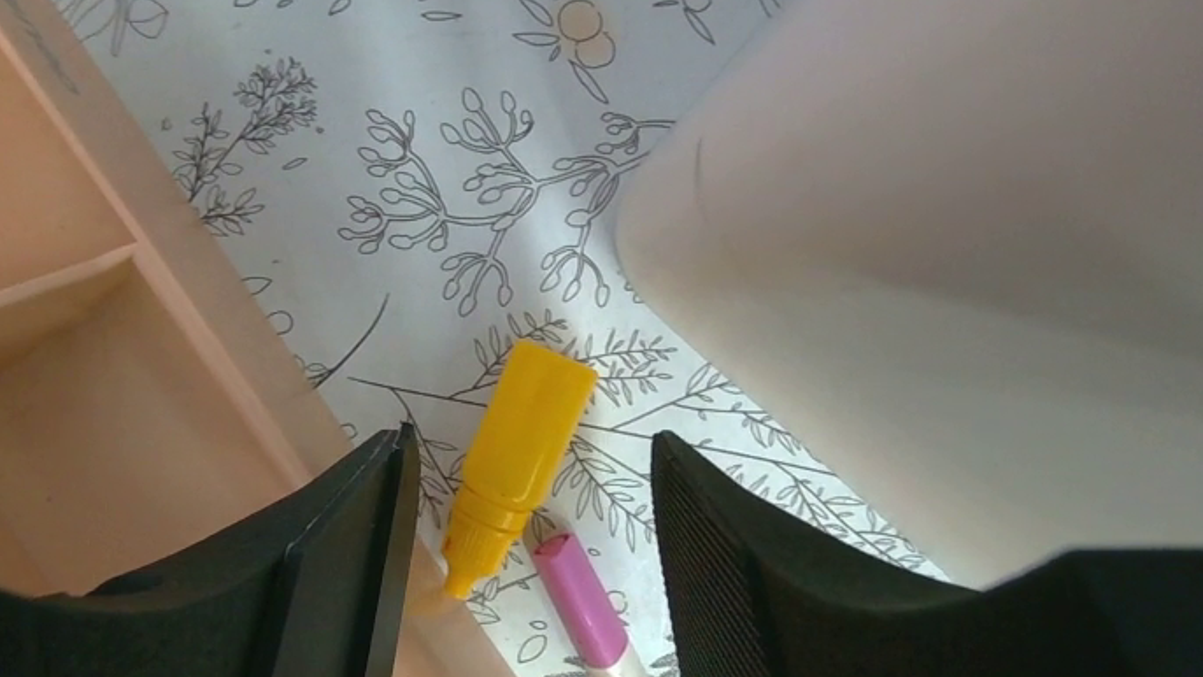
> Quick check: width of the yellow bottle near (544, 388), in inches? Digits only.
0.8
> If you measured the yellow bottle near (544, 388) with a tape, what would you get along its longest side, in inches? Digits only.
2.4
